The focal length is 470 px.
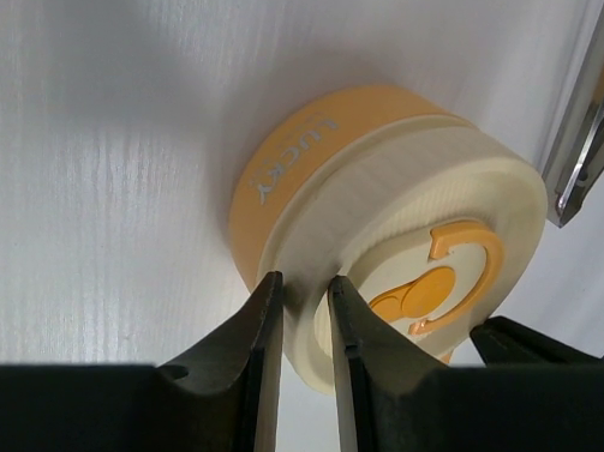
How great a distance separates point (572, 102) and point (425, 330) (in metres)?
0.166

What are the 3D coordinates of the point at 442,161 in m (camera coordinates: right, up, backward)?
(0.042, 0.019, -0.138)

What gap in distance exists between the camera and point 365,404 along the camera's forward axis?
0.220 ft

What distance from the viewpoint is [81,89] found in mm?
143

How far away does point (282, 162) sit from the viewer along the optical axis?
0.165m

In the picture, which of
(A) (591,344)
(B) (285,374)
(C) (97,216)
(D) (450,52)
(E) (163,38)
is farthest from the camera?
(A) (591,344)

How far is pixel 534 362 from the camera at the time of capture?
0.188 metres

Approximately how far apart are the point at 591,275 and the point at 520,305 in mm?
107

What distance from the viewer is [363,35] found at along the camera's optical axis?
0.177 metres

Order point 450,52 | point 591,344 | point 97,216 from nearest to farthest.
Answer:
point 97,216 < point 450,52 < point 591,344

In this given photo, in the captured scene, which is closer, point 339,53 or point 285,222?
point 285,222

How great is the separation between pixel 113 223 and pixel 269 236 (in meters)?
0.062

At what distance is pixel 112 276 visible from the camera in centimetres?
18.8

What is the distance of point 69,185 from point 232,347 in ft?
0.340

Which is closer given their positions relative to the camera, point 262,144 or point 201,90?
point 201,90

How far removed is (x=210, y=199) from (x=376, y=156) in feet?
0.249

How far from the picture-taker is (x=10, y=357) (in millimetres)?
187

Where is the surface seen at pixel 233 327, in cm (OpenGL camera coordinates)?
(-1.4, -2.1, -9.8)

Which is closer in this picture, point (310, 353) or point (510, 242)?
point (310, 353)

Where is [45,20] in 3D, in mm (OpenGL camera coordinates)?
(-70, 56, -129)

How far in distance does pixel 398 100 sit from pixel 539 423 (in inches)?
5.97

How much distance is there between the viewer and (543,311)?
0.446 m

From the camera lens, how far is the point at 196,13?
14.6 cm
